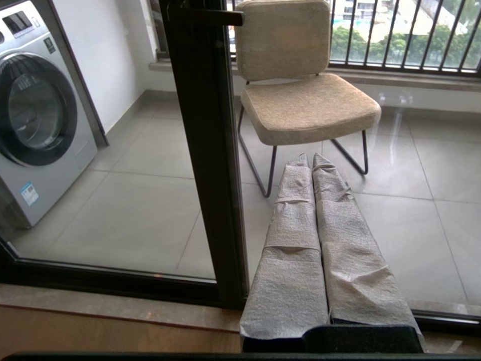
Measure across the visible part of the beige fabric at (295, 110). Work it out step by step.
Actual size: about 62.9 cm
Opposite edges: (250, 118), (372, 99)
Apparent size = sqrt((372 - 250)^2 + (118 - 99)^2) = 123 px
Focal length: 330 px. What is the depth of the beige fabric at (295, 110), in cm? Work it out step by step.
Distance = focal length * actual size / apparent size = 330 * 62.9 / 123 = 168.8 cm
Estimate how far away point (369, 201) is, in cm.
170.8
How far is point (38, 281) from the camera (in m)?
1.30
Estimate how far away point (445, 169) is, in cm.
187.0
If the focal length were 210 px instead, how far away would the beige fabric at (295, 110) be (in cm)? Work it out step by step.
Distance = focal length * actual size / apparent size = 210 * 62.9 / 123 = 107.4 cm
